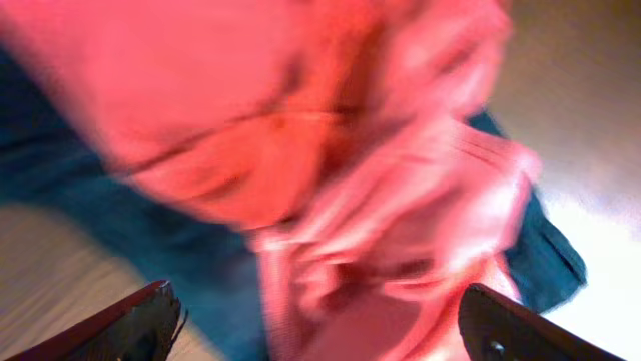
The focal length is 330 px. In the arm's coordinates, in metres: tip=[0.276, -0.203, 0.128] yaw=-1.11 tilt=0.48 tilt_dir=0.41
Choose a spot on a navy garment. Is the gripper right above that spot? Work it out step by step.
Navy garment: pixel (181, 250)
Where the gripper would land: (313, 245)
Gap right in the image ≈ -0.084 m
Gap up in the image ≈ -0.004 m
Image right, in the arm's axes = (cos(yaw), sin(yaw)) = (cos(-1.11), sin(-1.11)) = (0.445, -0.896)
Image up, in the arm's axes = (-sin(yaw), cos(yaw)) = (0.896, 0.445)
Move = gap right · image right + gap up · image up = -0.084 · (0.445, -0.896) + (-0.004) · (0.896, 0.445) = (-0.041, 0.073) m
Goal = tip + move = (0.276, -0.203) + (-0.041, 0.073) = (0.235, -0.130) m
Length of the move = √((-0.041)² + 0.073²) = 0.084 m
Lined up (within 0.02 m)? 0.084 ≥ 0.02, so no
